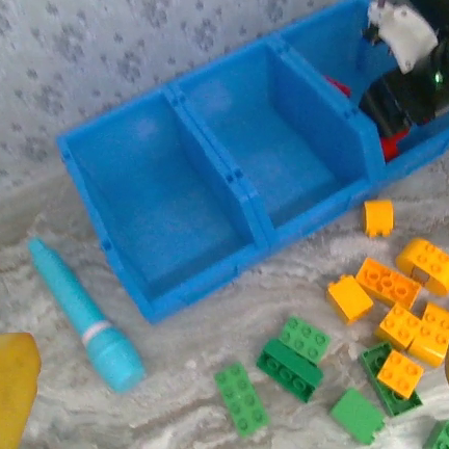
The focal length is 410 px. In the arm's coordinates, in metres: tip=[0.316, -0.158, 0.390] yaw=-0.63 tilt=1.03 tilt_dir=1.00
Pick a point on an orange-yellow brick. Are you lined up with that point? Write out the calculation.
Orange-yellow brick: pixel (350, 302)
Going straight down, the gripper lands at: (280, 442)
Offset right in the picture ≈ 0.081 m
Offset up in the picture ≈ 0.126 m
Picture right, in the arm's axes = (cos(yaw), sin(yaw)) = (cos(-0.63), sin(-0.63)) = (0.808, -0.589)
Picture up, in the arm's axes = (-sin(yaw), cos(yaw)) = (0.589, 0.808)
Move = offset right * picture right + offset up * picture up = 0.081 * (0.808, -0.589) + 0.126 * (0.589, 0.808) = (0.140, 0.054) m
New position = tip + move = (0.316, -0.158) + (0.140, 0.054) = (0.456, -0.104) m
Distance to move = sqrt(0.140^2 + 0.054^2) = 0.150 m
Lined up (within 0.02 m)? 0.150 >= 0.02, so no
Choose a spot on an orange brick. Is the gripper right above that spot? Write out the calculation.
Orange brick: pixel (401, 373)
Going straight down, the gripper lands at: (280, 442)
Offset right in the picture ≈ 0.117 m
Offset up in the picture ≈ 0.053 m
Picture right, in the arm's axes = (cos(yaw), sin(yaw)) = (cos(-0.63), sin(-0.63)) = (0.808, -0.589)
Picture up, in the arm's axes = (-sin(yaw), cos(yaw)) = (0.589, 0.808)
Move = offset right * picture right + offset up * picture up = 0.117 * (0.808, -0.589) + 0.053 * (0.589, 0.808) = (0.126, -0.026) m
New position = tip + move = (0.316, -0.158) + (0.126, -0.026) = (0.442, -0.184) m
Distance to move = sqrt(0.126^2 + (-0.026)^2) = 0.129 m
Lined up (within 0.02 m)? 0.129 >= 0.02, so no
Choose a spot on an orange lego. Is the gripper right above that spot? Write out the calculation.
Orange lego: pixel (422, 261)
Going straight down, the gripper lands at: (280, 442)
Offset right in the picture ≈ 0.162 m
Offset up in the picture ≈ 0.165 m
Picture right, in the arm's axes = (cos(yaw), sin(yaw)) = (cos(-0.63), sin(-0.63)) = (0.808, -0.589)
Picture up, in the arm's axes = (-sin(yaw), cos(yaw)) = (0.589, 0.808)
Move = offset right * picture right + offset up * picture up = 0.162 * (0.808, -0.589) + 0.165 * (0.589, 0.808) = (0.228, 0.038) m
New position = tip + move = (0.316, -0.158) + (0.228, 0.038) = (0.544, -0.120) m
Distance to move = sqrt(0.228^2 + 0.038^2) = 0.231 m
Lined up (within 0.02 m)? 0.231 >= 0.02, so no
